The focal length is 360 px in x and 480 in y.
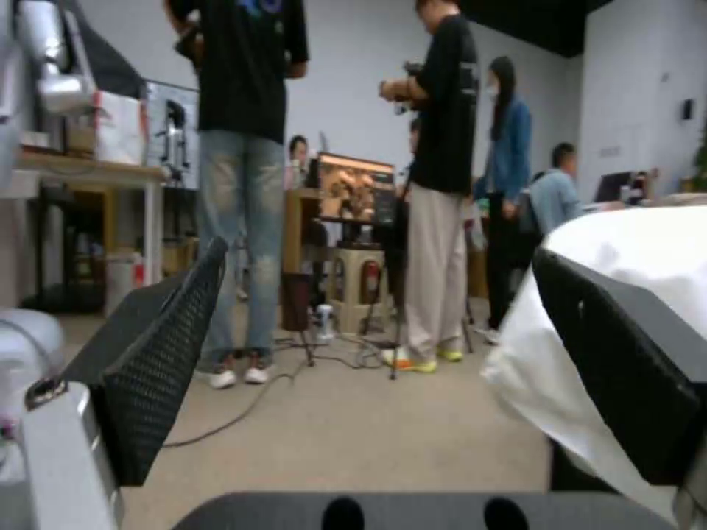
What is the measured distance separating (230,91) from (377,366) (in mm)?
1095

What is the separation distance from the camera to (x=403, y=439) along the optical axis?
119.9 centimetres

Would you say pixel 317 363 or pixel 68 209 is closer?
pixel 317 363

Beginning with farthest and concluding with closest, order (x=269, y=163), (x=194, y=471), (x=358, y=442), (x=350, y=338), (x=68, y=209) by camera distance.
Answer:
(x=68, y=209)
(x=350, y=338)
(x=269, y=163)
(x=358, y=442)
(x=194, y=471)

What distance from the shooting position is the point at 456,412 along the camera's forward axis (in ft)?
4.56

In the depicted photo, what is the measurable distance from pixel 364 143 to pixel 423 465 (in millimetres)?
3630

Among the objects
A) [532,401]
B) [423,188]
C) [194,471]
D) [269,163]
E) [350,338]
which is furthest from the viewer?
[350,338]

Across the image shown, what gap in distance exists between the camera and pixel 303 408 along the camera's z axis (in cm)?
133.8

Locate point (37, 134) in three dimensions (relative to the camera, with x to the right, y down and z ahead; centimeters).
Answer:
(-169.8, -53.5, 189.0)

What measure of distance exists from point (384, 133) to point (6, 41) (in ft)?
12.00

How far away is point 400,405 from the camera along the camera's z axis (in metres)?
1.41

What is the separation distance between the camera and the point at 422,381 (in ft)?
5.29

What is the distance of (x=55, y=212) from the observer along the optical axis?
234.9 centimetres

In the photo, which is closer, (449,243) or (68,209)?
(449,243)

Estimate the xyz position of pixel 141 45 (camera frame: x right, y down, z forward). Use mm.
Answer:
(-2039, -1593, 3377)

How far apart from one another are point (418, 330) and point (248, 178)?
0.91 metres

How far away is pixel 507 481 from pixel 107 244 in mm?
3246

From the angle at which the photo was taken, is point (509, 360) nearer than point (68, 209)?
Yes

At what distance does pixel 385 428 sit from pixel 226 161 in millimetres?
928

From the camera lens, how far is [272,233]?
56.89 inches

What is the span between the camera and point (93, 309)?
216.8cm

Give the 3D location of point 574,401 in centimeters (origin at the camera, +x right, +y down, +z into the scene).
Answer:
(22.8, 10.5, 36.9)

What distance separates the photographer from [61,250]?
2448 mm
